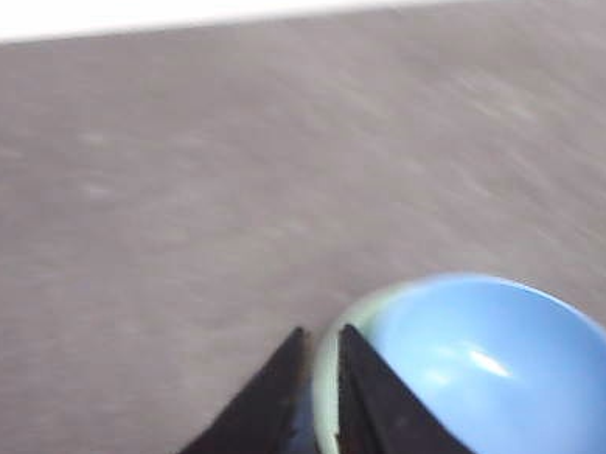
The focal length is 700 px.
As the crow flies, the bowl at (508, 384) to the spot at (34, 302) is 0.287 metres.
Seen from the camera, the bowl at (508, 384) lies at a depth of 0.412 metres.
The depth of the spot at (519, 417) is 0.398 metres.
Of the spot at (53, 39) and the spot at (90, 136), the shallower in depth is the spot at (90, 136).
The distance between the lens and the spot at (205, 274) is 0.476 metres.
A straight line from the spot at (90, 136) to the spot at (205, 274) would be 0.192 metres long.
